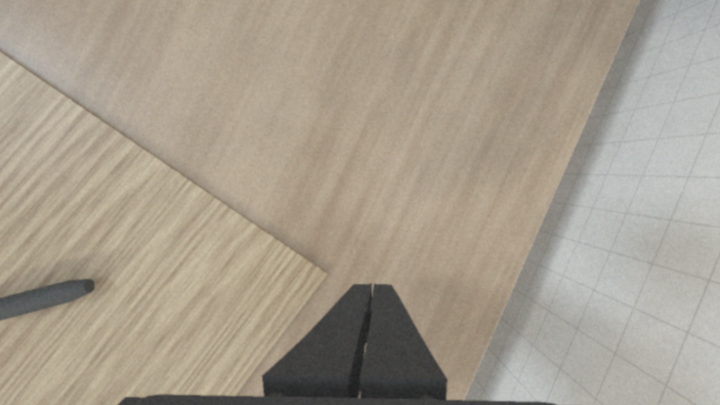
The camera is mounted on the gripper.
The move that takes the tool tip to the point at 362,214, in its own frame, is 8 mm to the left, 25 mm up and 35 mm forward.
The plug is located 136 mm from the end effector's fingertips.
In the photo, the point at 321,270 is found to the left of the gripper.
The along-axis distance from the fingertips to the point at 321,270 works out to 24 mm.
